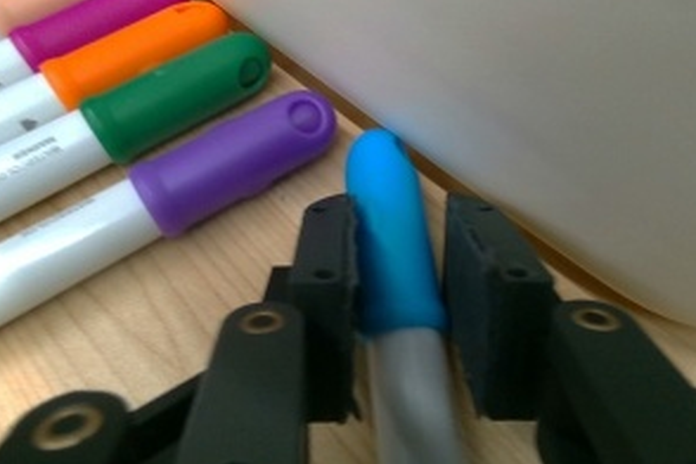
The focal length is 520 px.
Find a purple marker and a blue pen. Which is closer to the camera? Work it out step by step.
Purple marker: pixel (259, 147), depth ~ 11.5 cm
Blue pen: pixel (401, 311), depth ~ 8.6 cm
Depths: 8.6 < 11.5
Answer: blue pen
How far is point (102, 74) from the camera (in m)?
0.125
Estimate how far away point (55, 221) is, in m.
0.105
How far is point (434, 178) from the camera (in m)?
0.125
